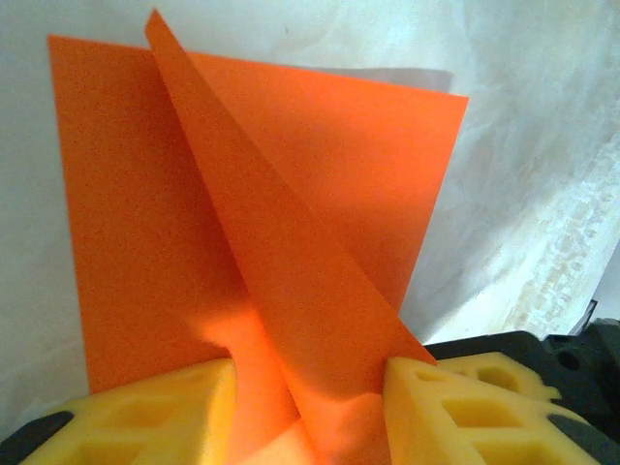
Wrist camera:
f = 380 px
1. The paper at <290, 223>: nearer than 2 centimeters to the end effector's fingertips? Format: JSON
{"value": false}
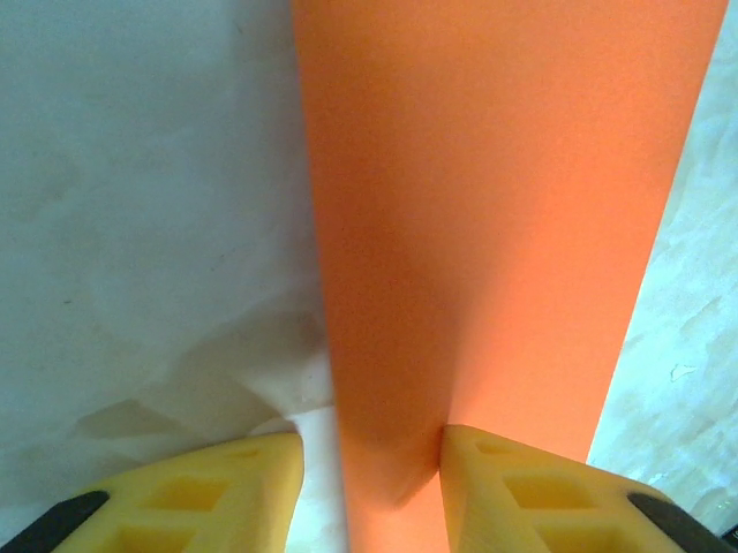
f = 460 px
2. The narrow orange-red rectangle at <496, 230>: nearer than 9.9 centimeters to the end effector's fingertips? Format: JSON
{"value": true}
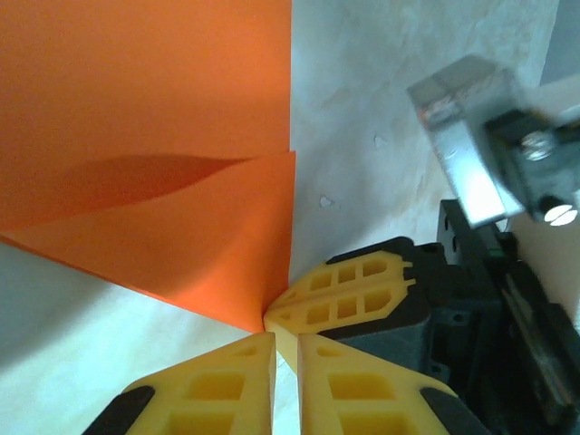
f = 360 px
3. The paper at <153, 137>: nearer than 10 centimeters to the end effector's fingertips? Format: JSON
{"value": true}
